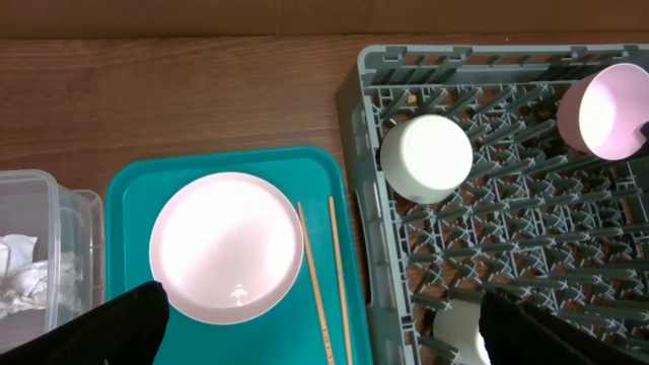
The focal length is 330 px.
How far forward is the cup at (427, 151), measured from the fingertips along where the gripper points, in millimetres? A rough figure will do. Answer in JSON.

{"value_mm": 308}

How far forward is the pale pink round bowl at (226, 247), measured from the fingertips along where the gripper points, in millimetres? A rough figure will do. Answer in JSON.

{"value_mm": 275}

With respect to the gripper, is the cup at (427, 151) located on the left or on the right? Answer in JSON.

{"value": "right"}

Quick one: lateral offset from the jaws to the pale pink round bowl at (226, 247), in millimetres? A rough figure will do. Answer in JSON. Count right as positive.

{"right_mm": -129}

